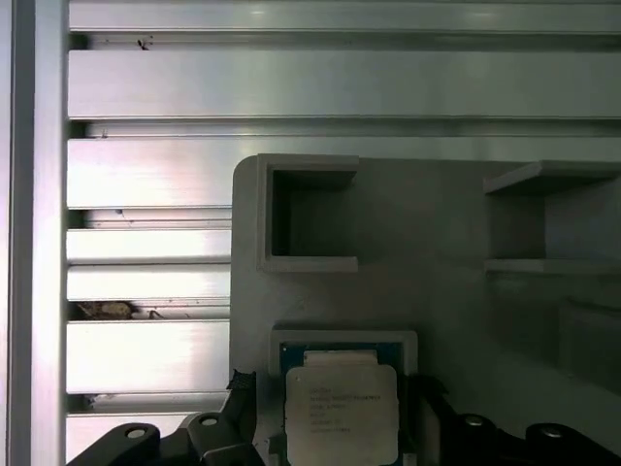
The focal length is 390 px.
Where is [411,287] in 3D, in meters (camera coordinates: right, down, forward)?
(0.044, 0.021, 0.164)

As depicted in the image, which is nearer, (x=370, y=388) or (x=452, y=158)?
(x=370, y=388)

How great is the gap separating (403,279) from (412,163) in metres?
0.050

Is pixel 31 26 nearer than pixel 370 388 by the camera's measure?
No

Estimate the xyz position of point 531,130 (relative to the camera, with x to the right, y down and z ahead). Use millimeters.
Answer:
(102, -50, 175)

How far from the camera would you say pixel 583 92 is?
0.175 meters

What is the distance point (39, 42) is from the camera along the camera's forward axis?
0.557 ft

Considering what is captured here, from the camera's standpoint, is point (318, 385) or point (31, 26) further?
point (31, 26)

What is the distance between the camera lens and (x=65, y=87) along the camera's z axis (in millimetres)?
170

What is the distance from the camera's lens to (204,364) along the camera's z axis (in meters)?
0.167

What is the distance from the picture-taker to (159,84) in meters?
0.171

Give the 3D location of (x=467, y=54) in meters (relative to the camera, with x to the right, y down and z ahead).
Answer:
(0.072, -0.084, 0.174)

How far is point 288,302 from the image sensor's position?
0.162 meters

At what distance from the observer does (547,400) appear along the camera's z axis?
0.539 feet

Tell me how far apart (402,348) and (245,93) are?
12.7 cm

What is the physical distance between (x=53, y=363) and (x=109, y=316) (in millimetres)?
30

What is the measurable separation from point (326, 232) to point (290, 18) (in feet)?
0.324

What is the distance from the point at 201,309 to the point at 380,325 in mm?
78

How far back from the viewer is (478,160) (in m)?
0.167

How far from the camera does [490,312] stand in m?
0.164

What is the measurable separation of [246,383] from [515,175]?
12.6cm
